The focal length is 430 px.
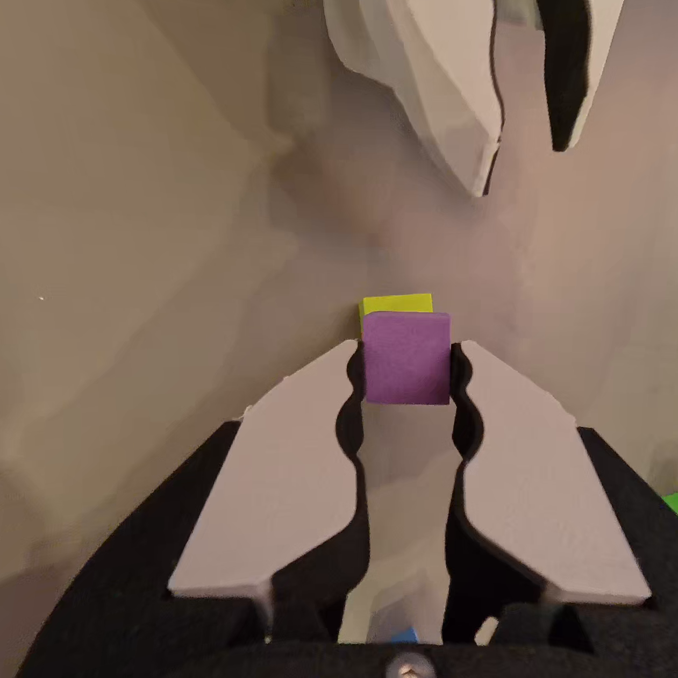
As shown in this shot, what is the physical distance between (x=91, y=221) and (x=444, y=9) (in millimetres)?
138

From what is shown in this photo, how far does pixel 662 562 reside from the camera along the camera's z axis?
5.6 centimetres

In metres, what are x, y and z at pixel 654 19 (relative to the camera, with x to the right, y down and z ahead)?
(0.138, -0.137, 0.181)

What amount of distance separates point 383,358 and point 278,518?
6.1 centimetres

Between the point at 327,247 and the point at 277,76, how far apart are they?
64 mm

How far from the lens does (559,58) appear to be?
125 millimetres

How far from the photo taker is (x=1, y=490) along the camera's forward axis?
177 millimetres

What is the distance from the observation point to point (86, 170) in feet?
0.583

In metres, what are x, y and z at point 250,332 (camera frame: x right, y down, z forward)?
(-0.032, -0.001, 0.180)

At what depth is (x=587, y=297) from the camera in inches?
7.18

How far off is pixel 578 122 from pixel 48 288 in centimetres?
18.8

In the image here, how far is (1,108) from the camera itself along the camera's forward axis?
17.7 cm

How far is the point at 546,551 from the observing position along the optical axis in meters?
0.060

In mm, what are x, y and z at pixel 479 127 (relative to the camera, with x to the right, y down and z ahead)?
(38, -54, 113)

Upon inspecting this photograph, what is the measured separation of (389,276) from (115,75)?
0.385 ft

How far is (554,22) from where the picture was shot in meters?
0.123

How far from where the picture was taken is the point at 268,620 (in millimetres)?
62

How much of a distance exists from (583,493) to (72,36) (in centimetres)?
21.3
